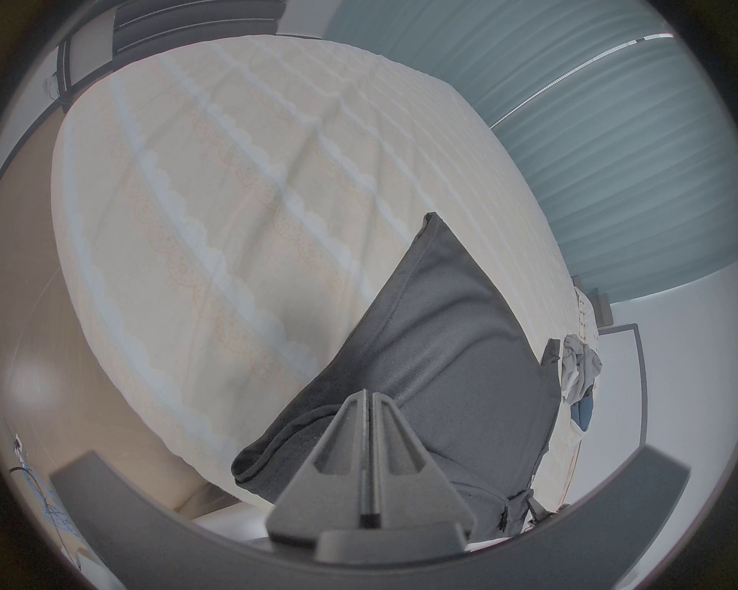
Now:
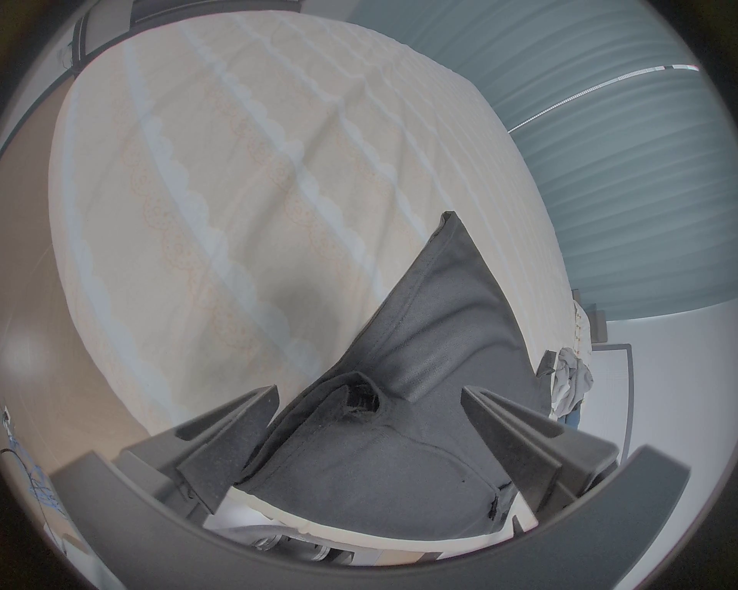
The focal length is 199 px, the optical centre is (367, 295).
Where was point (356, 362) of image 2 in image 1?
[349, 361]
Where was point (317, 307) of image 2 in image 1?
[310, 312]
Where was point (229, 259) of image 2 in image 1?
[228, 275]
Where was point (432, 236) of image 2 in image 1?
[416, 238]
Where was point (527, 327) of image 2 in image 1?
[525, 316]
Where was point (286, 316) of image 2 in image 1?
[282, 322]
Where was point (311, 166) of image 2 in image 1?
[295, 185]
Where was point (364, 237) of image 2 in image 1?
[349, 245]
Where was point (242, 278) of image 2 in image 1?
[241, 291]
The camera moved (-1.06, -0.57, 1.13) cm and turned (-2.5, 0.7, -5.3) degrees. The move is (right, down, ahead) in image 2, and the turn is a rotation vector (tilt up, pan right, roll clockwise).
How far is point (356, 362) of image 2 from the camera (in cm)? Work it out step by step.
Match in image 1: (349, 361)
Lens distortion: small
Without the rotation = (349, 361) rotated by (2.5, -0.7, 5.3) degrees = (341, 350)
Disparity in x = 341 - 356 = -15 px
Pixels from centre = 341 - 367 = -26 px
Depth = (focal length × move right - pixels from centre × move ahead) / disparity = (199 × (-1.06) - (-26) × 1.13) / (-15) = (-210.94 - (-29.38)) / (-15) = -181.56 / (-15) = 12.1 cm
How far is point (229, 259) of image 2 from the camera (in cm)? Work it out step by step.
Match in image 1: (228, 275)
Lens distortion: too large to triangulate
Estimated depth ≈ 9.7 cm
